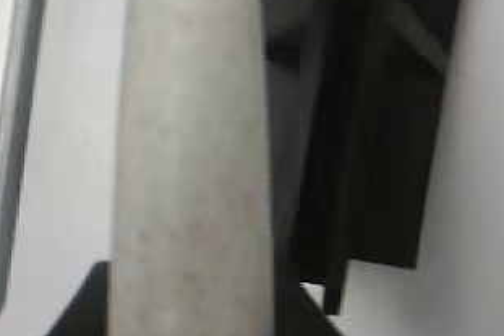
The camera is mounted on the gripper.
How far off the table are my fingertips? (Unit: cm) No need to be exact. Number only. 20
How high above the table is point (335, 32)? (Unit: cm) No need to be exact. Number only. 12
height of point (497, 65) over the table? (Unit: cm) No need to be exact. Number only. 0
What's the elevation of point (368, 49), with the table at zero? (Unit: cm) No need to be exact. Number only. 12
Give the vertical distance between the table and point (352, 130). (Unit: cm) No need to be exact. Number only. 12
